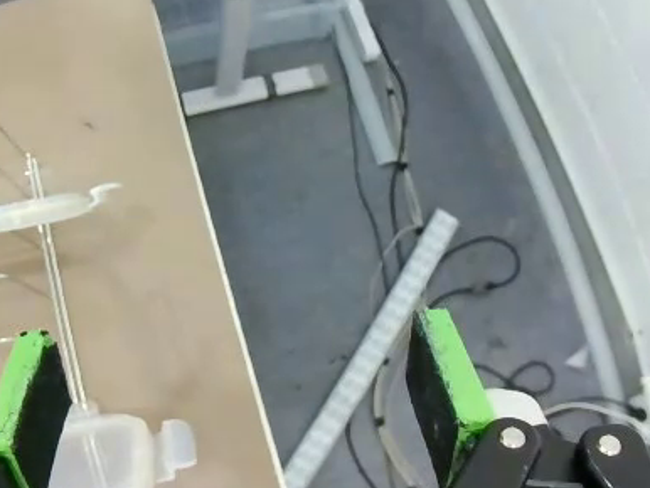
* **pixel (182, 369) observed depth:** 0.42m
* **farther one between pixel (356, 293) and pixel (479, 12):** Pixel (479, 12)
* **distance from camera to pixel (322, 281):** 1.37m
* **more distant of pixel (164, 101) / pixel (366, 379):** Pixel (366, 379)
* **pixel (627, 159) camera range:** 1.28m
* **true distance pixel (182, 369) to pixel (164, 101):** 0.21m
